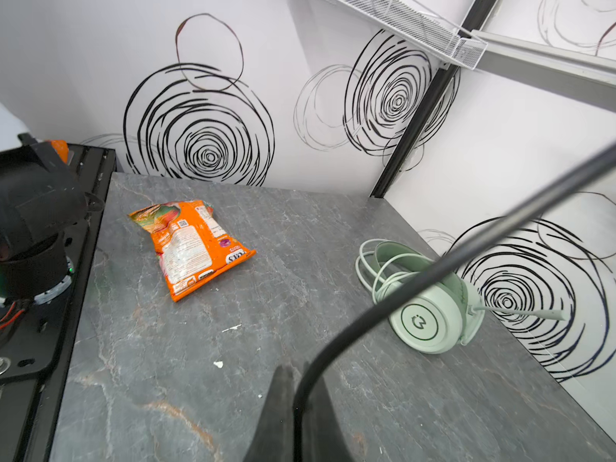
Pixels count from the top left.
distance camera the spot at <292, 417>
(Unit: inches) 2.7 in
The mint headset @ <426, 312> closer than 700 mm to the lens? Yes
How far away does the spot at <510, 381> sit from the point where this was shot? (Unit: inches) 17.4 in
